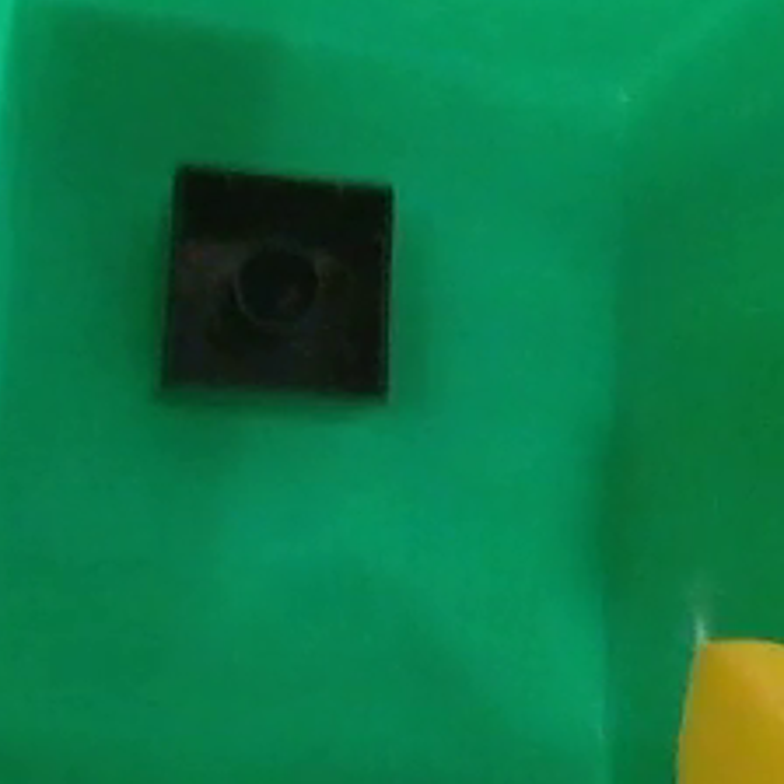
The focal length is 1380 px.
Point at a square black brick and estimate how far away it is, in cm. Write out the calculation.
Pixel: (274, 306)
Endpoints: (170, 277), (387, 288)
Span in the image = √((387 - 170)² + (288 - 277)²) = 217 px
Real span ≈ 3.1 cm
Distance from the camera = focal length · real span / span in the image = 1380 · 3.1 / 217 = 19.7 cm
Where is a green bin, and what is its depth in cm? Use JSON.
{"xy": [299, 673], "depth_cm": 20.6}
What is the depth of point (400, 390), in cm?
21.8
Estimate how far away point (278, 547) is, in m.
0.21
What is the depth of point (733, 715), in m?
0.09
